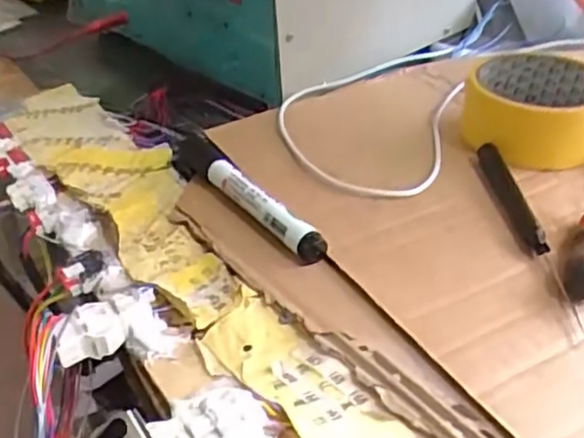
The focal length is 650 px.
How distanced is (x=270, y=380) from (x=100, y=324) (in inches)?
3.26

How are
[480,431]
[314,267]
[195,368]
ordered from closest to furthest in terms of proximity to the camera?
1. [480,431]
2. [195,368]
3. [314,267]

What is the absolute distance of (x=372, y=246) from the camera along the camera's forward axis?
345 mm

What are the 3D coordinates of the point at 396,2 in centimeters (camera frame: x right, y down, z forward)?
(8.8, -18.2, 55.2)

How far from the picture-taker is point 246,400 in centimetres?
25.5

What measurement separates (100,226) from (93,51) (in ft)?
1.06

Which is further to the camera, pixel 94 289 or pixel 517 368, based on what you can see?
pixel 94 289

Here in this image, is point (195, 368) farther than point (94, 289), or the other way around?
point (94, 289)

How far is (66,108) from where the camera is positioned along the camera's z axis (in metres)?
0.49

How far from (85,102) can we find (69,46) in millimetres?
187

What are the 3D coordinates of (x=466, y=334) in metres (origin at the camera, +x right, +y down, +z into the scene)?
(0.078, 0.051, 0.293)

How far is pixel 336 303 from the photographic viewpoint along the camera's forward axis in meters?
0.31

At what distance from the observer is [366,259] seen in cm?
33.7

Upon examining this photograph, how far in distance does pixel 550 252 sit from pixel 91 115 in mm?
326

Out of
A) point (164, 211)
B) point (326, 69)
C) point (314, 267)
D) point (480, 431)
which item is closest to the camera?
point (480, 431)

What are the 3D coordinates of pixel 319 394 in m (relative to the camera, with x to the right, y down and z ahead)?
(0.012, 0.074, 0.274)

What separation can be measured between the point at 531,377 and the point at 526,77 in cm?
26.0

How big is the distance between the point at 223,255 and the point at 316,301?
59 mm

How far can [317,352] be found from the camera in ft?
0.96

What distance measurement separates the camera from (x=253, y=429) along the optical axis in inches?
9.80

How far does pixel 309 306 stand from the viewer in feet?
1.02

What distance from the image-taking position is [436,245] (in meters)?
0.34

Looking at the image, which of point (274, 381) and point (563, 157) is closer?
point (274, 381)
